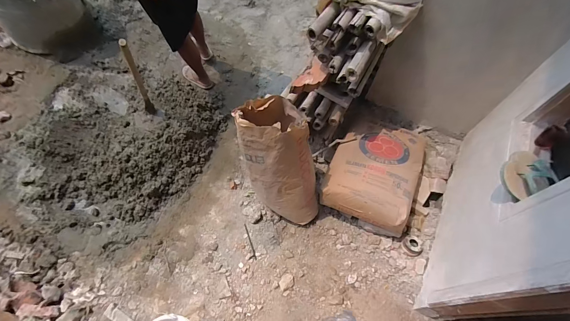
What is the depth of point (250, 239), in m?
1.332
